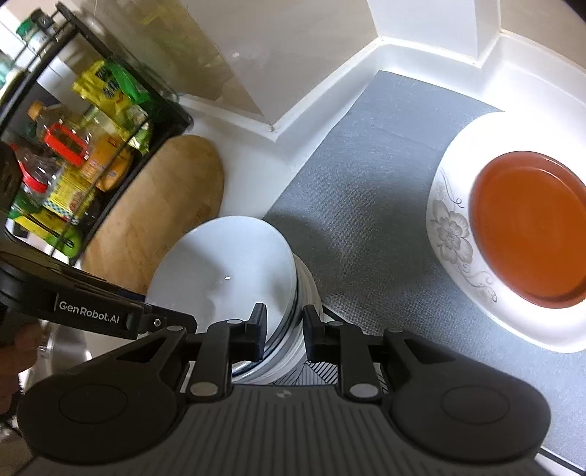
Input: Give the depth of the point at (386, 130) relative to the camera.
Output: Approx. 266 millimetres
Input: Give the depth of the point at (81, 223) relative to the camera.
Output: Approx. 454 millimetres
Input: Give the depth of the point at (389, 82) relative to the camera.
Output: Approx. 288 millimetres
Input: Give the depth of the point at (148, 274) relative to the camera.
Output: Approx. 339 millimetres
